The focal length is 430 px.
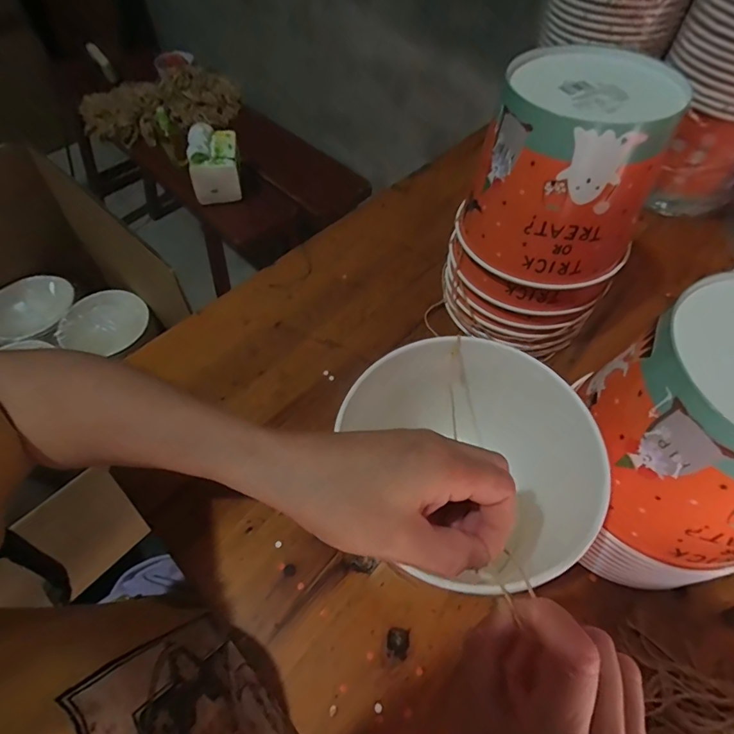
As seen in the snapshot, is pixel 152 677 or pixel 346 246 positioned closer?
pixel 152 677

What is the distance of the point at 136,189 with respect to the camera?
4.893 feet

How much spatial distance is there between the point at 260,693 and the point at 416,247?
0.49m

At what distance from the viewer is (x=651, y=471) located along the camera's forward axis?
0.837 feet

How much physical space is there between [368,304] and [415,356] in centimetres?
20.7

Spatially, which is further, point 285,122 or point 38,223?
point 285,122

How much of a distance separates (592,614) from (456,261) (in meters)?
0.33

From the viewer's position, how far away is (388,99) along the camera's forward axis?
97.6 cm

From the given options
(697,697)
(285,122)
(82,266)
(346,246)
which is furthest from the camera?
(285,122)

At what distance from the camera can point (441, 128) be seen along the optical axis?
3.110 ft

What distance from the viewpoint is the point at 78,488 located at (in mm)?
629

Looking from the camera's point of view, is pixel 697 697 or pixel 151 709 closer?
pixel 151 709

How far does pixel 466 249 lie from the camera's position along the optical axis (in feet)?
1.39

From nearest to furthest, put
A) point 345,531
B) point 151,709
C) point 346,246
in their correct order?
point 345,531 < point 151,709 < point 346,246

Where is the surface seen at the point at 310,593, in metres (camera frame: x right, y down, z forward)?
(-0.045, 0.180, 0.345)

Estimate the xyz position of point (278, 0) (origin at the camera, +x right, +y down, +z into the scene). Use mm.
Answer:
(-217, -902, 1070)

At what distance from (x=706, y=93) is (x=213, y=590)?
716 millimetres

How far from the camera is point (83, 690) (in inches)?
7.86

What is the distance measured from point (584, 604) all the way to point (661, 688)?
63 mm

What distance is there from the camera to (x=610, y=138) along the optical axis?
0.963 ft

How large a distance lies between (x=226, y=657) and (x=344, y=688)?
0.292 feet

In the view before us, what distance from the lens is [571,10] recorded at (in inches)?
20.07

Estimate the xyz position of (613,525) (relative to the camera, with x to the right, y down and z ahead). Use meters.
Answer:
(0.169, 0.109, 0.298)
